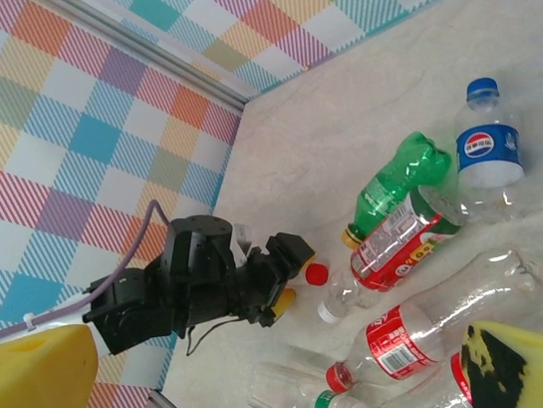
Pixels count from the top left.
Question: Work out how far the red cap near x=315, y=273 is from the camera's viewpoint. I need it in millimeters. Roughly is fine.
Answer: ~548 millimeters

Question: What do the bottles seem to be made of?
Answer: They seem to be made of plastic.

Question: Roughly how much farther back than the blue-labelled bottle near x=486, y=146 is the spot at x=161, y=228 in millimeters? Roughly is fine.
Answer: ~543 millimeters

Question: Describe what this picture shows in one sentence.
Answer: A black robotic gripper reaches over a pale surface scattered with drink bottles, beside panels with a colourful checked pattern.

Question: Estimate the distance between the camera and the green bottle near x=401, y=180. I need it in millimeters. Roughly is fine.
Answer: ~442 millimeters

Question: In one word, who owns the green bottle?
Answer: Unknown

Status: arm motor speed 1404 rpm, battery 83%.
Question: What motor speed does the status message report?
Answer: 1404 rpm

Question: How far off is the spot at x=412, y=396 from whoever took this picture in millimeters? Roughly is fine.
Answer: ~360 millimeters

